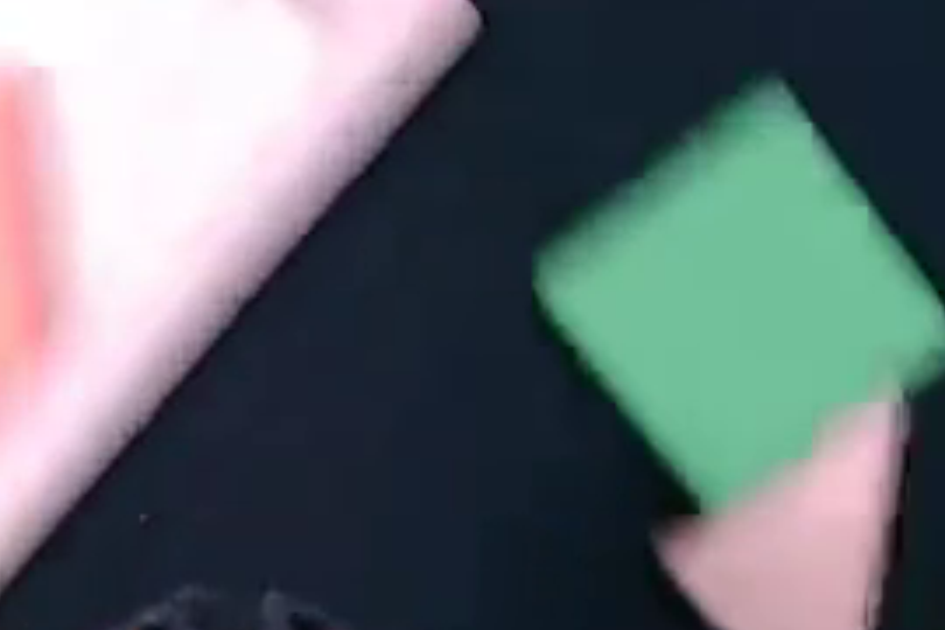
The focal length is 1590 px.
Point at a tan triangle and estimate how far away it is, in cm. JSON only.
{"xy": [803, 582], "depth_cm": 18.7}
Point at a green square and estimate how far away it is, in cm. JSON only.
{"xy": [747, 292], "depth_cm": 18.0}
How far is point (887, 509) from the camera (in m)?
0.198
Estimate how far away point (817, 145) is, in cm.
17.8
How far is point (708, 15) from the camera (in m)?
0.185
